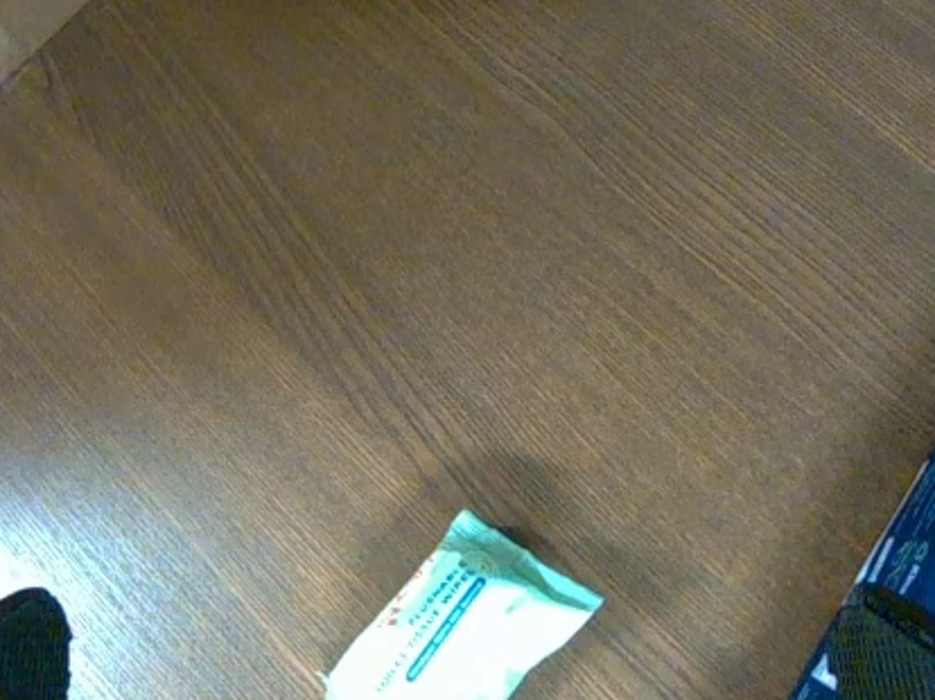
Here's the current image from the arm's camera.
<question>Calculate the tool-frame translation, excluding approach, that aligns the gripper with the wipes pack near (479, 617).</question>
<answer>0.1 centimeters right, 14.2 centimeters down</answer>
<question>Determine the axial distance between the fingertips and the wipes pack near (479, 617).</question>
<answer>14.5 centimeters</answer>
